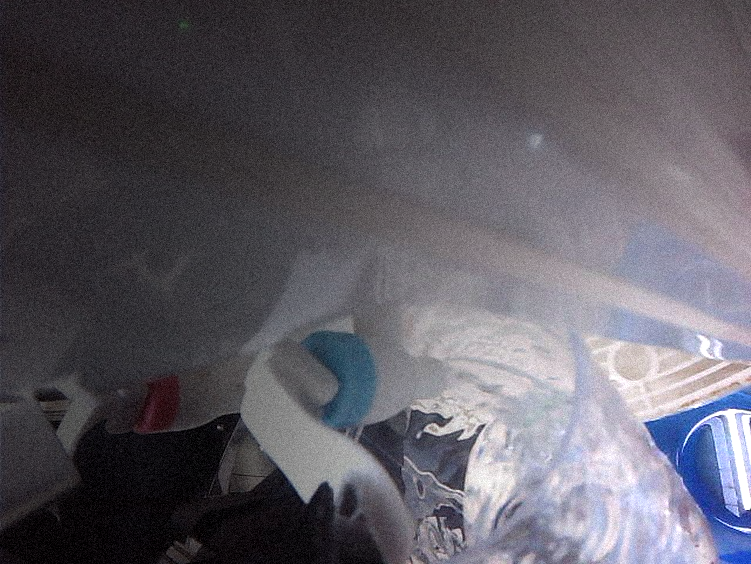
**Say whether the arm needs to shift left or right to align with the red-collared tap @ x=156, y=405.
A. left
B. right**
A

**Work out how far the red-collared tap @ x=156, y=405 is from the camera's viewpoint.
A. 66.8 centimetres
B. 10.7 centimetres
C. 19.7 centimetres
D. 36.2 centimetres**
C

